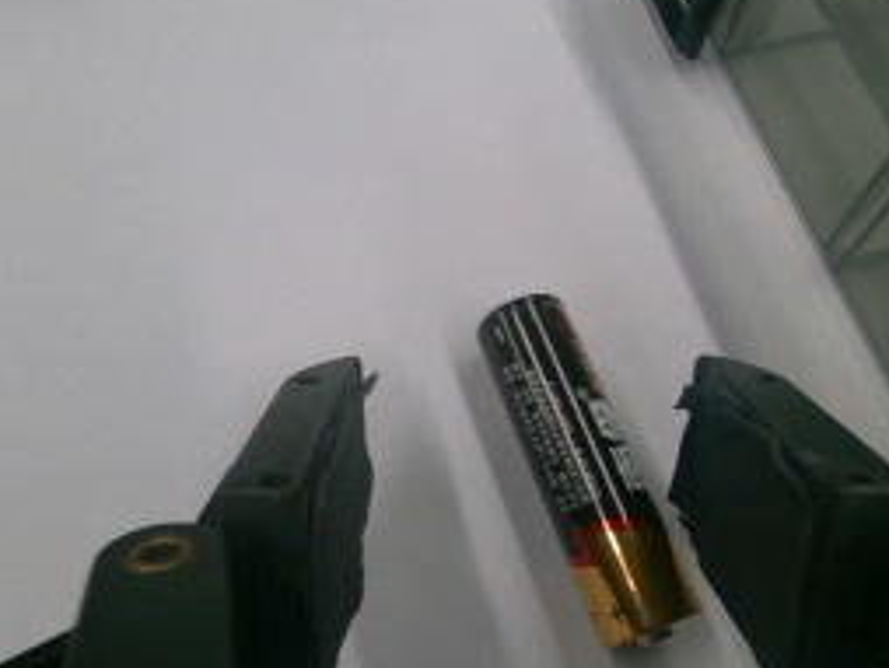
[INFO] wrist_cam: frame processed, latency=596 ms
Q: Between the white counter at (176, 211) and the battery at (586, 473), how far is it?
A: 8.6 centimetres or so.
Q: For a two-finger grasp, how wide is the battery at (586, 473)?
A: It's about 1.3 centimetres across.
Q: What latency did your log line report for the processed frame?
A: 596 ms
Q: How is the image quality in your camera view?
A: Dim and slightly blurry
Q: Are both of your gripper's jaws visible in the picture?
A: Yes, both jaws can be seen.
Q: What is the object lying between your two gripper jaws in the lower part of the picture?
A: A cylindrical battery
